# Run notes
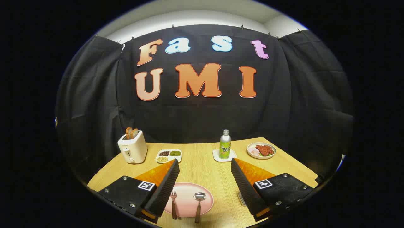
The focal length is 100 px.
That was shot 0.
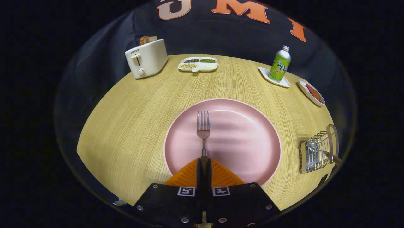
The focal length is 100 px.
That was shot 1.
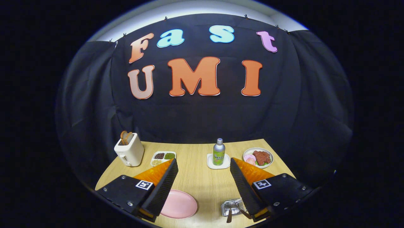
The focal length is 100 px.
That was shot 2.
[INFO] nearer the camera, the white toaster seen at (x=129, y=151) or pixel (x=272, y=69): white toaster seen at (x=129, y=151)
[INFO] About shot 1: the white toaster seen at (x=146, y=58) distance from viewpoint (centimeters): 26
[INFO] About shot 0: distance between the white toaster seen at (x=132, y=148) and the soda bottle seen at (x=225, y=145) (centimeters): 49
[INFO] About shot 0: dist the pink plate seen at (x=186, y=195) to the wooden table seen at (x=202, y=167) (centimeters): 21
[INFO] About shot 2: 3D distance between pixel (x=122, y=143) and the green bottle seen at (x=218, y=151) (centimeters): 56
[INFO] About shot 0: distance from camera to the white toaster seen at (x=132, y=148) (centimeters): 42
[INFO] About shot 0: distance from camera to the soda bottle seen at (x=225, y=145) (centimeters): 51
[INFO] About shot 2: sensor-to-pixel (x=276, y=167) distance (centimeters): 42
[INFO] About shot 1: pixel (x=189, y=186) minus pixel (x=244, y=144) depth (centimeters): -10
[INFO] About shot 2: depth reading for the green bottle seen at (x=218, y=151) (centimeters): 47
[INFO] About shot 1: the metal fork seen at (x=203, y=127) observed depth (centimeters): 19
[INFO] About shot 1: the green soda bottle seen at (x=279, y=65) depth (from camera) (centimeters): 25
